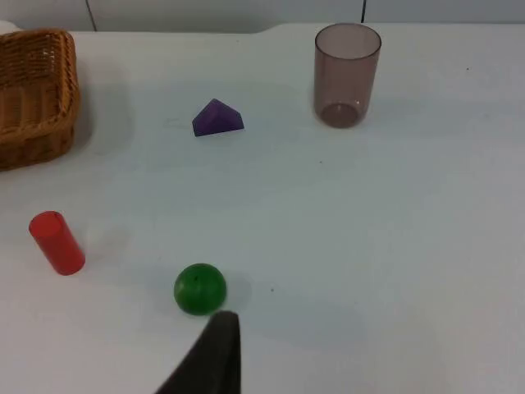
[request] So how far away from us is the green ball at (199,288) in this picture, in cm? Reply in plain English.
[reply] Looking through the camera, the green ball at (199,288) is about 40.9 cm away.
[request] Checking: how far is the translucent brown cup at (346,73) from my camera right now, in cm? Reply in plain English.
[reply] From where the picture was taken, the translucent brown cup at (346,73) is about 51.5 cm away.
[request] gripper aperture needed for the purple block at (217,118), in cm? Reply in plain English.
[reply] To grasp the purple block at (217,118), the gripper must open about 5.4 cm.
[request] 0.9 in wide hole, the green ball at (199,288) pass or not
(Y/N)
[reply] N.
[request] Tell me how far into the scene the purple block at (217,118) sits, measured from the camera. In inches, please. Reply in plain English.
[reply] From the viewpoint of this photo, the purple block at (217,118) is 22.5 in away.
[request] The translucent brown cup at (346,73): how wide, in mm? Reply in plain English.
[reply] Edge to edge, the translucent brown cup at (346,73) spans 63 mm.
